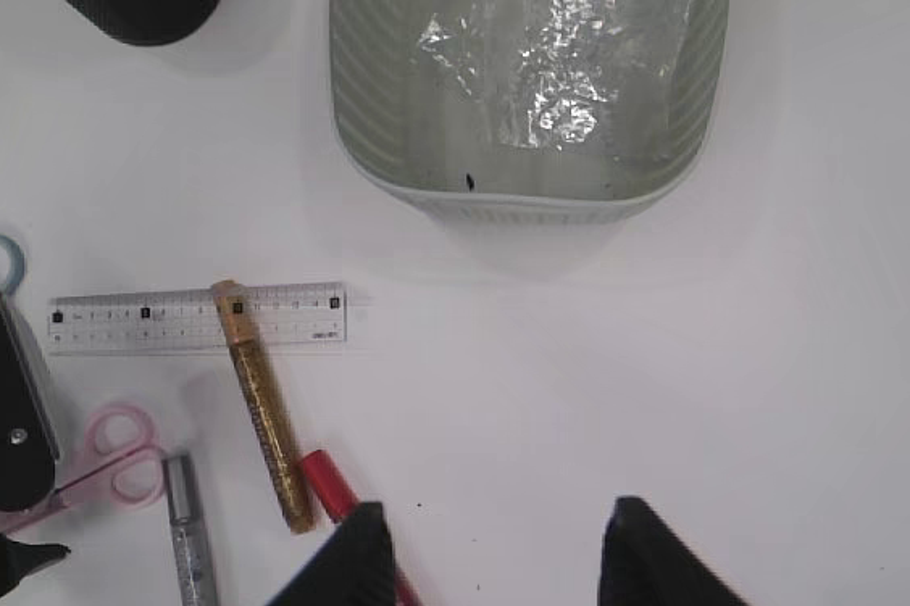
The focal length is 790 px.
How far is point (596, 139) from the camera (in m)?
0.386
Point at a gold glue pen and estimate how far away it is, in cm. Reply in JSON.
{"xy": [255, 374], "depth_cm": 38.7}
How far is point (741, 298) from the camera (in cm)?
38.7
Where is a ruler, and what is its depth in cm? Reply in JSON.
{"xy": [136, 323], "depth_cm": 40.7}
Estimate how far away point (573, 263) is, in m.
0.394
